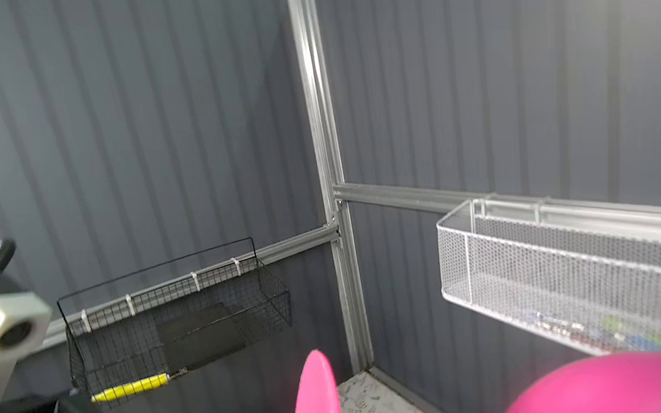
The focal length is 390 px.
depth order the spot at (593, 206) vs the spot at (327, 193) - farther ... the spot at (327, 193)
front-most of the spot at (257, 125), the spot at (406, 148) ... the spot at (406, 148)
the spot at (241, 376) depth estimate ... 88.5 centimetres
estimated depth of the spot at (105, 314) ... 71.0 centimetres
depth reading for the spot at (458, 284) ... 53.7 centimetres
line length the spot at (593, 206) to the spot at (327, 193) ... 59.9 centimetres
Euclidean the spot at (105, 314)–the spot at (241, 376) ... 32.7 centimetres
